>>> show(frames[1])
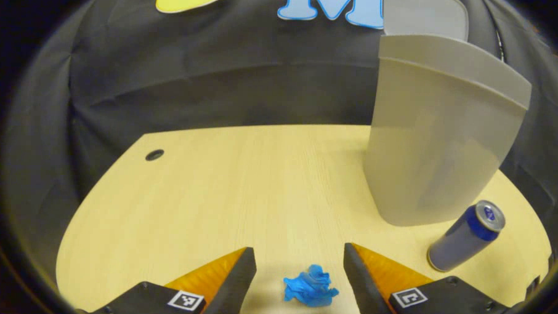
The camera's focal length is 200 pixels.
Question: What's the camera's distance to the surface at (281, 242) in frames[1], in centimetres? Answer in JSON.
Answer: {"value_cm": 24.0}

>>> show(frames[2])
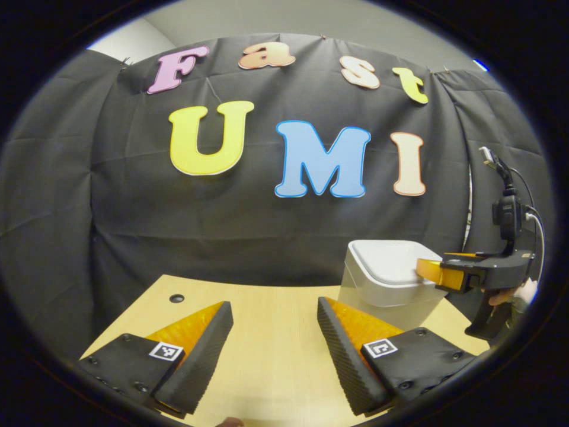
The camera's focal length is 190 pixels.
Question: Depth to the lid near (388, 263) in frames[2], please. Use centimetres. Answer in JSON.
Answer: {"value_cm": 32.7}

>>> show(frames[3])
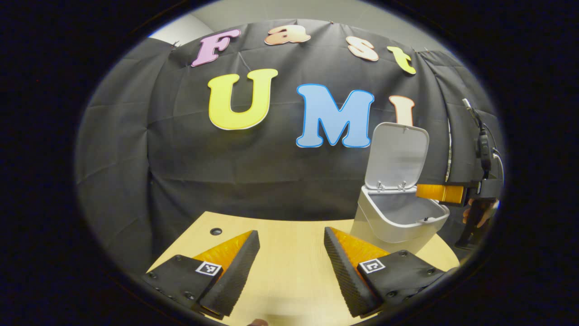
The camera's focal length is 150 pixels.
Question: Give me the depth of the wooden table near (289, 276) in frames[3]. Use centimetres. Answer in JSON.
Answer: {"value_cm": 33.6}

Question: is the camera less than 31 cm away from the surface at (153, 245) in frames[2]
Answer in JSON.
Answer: {"value": false}

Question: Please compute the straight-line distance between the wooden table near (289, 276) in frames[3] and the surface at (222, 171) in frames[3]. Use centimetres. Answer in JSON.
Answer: {"value_cm": 59.0}

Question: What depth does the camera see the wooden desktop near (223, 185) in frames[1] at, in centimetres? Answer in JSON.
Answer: {"value_cm": 34.6}

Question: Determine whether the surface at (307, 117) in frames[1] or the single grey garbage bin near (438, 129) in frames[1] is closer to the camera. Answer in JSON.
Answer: {"value": "single grey garbage bin near (438, 129) in frames[1]"}

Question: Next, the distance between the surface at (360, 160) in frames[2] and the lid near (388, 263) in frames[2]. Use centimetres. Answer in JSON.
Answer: {"value_cm": 55.8}

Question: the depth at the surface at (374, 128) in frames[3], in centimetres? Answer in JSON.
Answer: {"value_cm": 64.0}

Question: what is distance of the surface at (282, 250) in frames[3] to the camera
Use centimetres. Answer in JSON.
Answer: {"value_cm": 46.2}

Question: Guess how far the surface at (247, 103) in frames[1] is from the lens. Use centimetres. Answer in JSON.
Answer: {"value_cm": 61.7}

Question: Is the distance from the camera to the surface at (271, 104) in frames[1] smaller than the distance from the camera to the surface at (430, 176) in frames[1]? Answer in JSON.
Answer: {"value": false}

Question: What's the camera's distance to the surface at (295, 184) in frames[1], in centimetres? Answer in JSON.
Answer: {"value_cm": 34.2}

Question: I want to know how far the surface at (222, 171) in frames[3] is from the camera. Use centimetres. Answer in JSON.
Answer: {"value_cm": 66.2}

